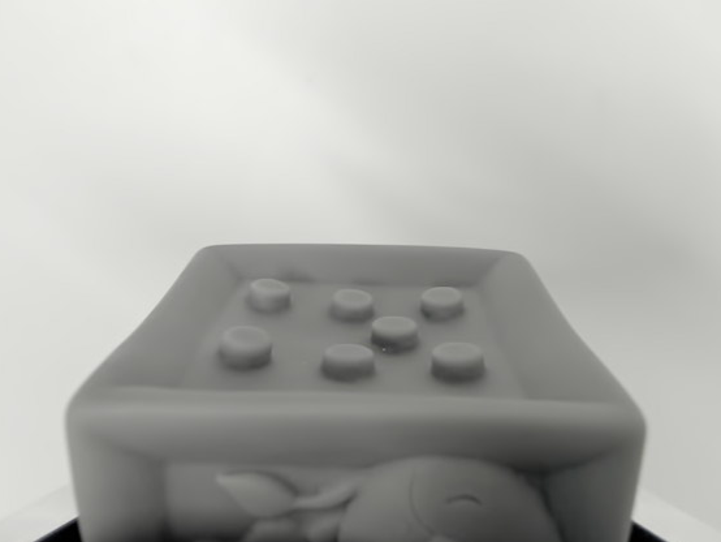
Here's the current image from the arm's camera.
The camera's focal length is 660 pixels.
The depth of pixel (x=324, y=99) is 8in.
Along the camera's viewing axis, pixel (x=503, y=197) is 8in out.
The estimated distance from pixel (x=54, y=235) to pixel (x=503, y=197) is 6in.
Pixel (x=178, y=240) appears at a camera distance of 8in.
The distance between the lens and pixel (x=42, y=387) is 9in.
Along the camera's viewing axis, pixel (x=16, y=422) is 9in out.
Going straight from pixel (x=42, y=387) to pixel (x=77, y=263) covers 2in.
